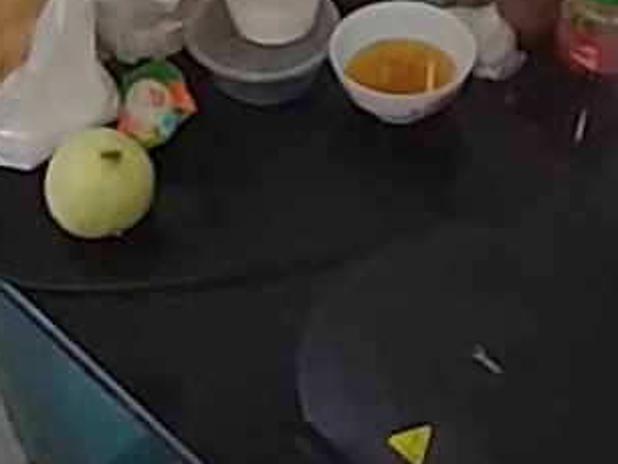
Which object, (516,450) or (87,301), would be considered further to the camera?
(87,301)

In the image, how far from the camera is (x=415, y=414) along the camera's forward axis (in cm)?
81.0

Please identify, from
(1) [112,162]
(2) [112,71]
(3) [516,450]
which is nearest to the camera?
(3) [516,450]

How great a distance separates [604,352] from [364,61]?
1.293 ft

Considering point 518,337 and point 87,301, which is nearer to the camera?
point 518,337

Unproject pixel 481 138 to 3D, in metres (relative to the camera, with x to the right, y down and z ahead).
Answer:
(0.170, -0.093, 1.170)

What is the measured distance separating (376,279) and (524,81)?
38.1 centimetres

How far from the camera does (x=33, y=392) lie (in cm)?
157.4

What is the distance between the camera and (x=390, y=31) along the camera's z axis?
3.579ft

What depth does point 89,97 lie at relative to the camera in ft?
3.541

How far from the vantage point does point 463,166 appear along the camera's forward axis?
117.7 cm

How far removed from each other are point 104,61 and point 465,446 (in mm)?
542

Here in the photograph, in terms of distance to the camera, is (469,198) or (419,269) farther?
(469,198)

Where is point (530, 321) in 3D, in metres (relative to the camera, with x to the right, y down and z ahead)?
(0.157, 0.064, 0.846)

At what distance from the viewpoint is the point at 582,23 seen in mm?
1079

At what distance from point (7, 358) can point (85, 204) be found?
59.6cm

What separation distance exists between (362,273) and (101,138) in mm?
258

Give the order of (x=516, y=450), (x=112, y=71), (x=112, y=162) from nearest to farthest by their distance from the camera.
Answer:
(x=516, y=450)
(x=112, y=162)
(x=112, y=71)

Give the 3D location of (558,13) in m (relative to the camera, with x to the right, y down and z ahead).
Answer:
(0.235, -0.207, 1.116)

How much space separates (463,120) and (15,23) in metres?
0.437

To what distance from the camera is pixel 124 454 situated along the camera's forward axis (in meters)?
1.804

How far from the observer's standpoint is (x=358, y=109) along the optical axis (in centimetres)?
113.9

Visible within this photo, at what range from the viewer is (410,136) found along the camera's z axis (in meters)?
1.156
